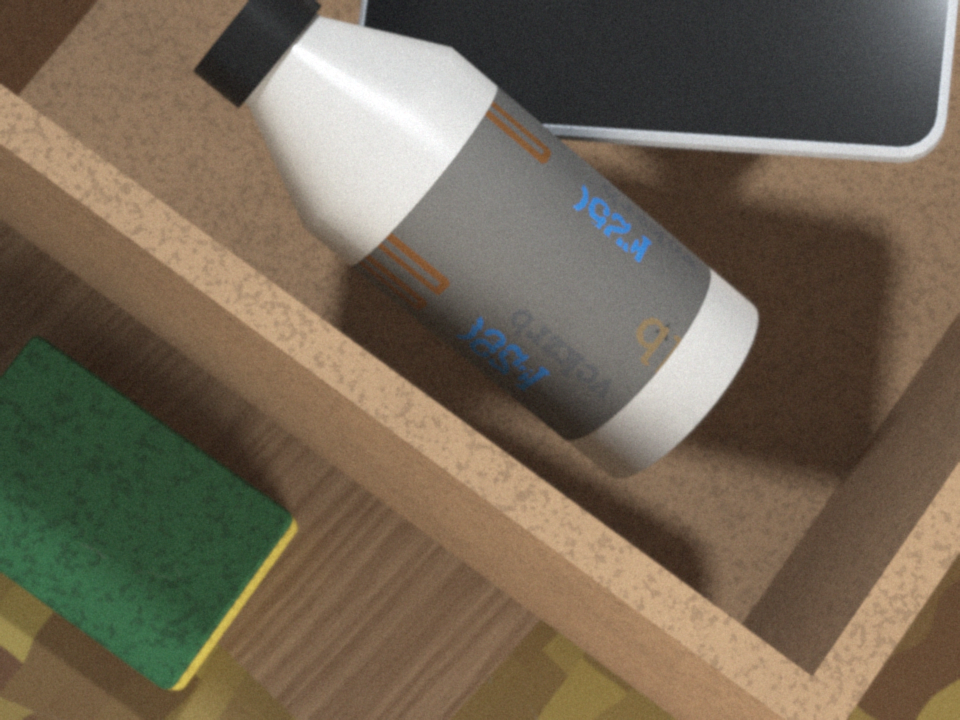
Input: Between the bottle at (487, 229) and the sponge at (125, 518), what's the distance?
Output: 0.180 meters
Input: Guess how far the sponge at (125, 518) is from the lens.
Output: 0.511 meters
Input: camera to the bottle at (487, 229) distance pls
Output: 0.385 meters
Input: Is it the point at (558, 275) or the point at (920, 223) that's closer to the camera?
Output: The point at (558, 275)
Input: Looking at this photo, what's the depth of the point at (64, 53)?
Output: 0.563 meters
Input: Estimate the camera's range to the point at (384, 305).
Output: 0.549 meters
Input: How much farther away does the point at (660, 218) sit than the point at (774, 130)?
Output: 0.148 meters
